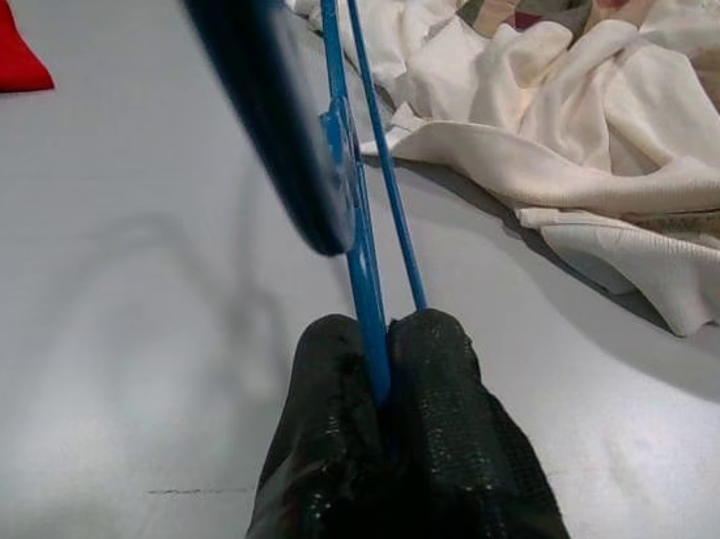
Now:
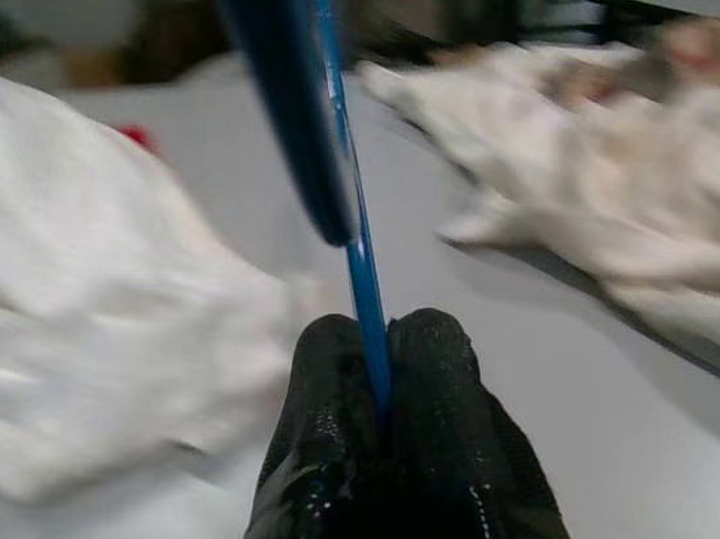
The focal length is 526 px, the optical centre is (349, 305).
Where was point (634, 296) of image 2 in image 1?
[538, 219]
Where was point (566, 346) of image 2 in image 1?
[473, 266]
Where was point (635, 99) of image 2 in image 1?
[550, 25]
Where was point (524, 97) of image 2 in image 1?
[439, 17]
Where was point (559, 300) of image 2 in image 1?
[468, 222]
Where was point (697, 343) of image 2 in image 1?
[592, 266]
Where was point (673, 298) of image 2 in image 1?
[576, 220]
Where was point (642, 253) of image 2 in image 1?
[549, 177]
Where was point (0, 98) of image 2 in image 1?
out of view
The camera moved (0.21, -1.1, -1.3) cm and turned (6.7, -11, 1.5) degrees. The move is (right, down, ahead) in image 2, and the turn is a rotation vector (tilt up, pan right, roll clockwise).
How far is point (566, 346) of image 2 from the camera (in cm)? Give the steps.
In image 1: (473, 266)
Lens distortion: small
Corrected for the turn = (473, 266) rotated by (-6.7, 11, -1.5) degrees = (585, 322)
Shift in y = 322 - 346 = -24 px
Pixels from centre = 322 - 305 = 17 px
Depth = (focal length × move down - pixels from centre × move ahead) / shift = (526 × (-1.1) - 17 × (-1.3)) / (-24) = (-578.6 - (-22.1)) / (-24) = -556.5 / (-24) = 23.2 cm
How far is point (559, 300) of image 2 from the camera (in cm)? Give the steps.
In image 1: (468, 222)
Lens distortion: small
Corrected for the turn = (468, 222) rotated by (-6.7, 11, -1.5) degrees = (577, 276)
Shift in y = 276 - 300 = -24 px
Pixels from centre = 276 - 305 = -29 px
Depth = (focal length × move down - pixels from centre × move ahead) / shift = (526 × (-1.1) - (-29) × (-1.3)) / (-24) = (-578.6 - 37.7) / (-24) = -616.3 / (-24) = 25.7 cm
